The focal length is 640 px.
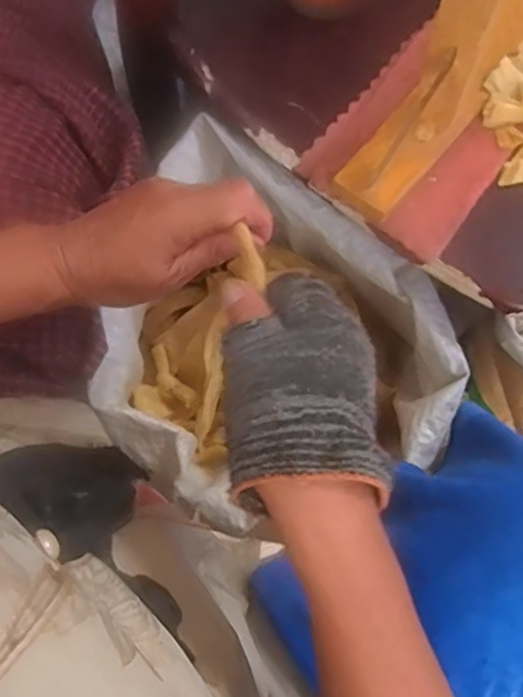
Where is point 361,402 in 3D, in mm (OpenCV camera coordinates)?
(43, 23, 277)

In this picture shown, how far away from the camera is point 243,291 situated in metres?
0.31

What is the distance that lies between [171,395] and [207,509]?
0.428 feet

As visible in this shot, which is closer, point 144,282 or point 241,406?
point 241,406

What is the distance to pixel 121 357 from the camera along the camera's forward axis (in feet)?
1.67

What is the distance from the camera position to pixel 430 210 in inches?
18.42

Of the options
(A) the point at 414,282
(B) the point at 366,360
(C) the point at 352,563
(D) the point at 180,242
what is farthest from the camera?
(A) the point at 414,282

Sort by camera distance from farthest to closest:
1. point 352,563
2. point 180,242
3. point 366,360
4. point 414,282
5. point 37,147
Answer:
point 414,282 → point 37,147 → point 180,242 → point 366,360 → point 352,563

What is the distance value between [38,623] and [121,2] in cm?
49.0

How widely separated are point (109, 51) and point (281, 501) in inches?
21.22

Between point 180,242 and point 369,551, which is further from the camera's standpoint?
point 180,242

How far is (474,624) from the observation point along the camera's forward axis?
0.37m

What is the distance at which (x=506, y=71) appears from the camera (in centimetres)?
47.1

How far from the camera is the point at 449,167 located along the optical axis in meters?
0.48

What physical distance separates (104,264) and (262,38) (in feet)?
0.99

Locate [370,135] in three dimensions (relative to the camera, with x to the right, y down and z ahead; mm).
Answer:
(80, -158, 470)

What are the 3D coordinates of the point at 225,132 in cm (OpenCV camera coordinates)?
(-3.0, -18.1, 52.7)

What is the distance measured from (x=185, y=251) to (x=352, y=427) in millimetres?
150

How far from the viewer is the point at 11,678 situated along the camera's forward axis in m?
0.16

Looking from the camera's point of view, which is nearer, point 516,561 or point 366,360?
point 366,360

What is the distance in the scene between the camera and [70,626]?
0.17m

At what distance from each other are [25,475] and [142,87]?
450 millimetres

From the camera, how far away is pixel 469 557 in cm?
38.1
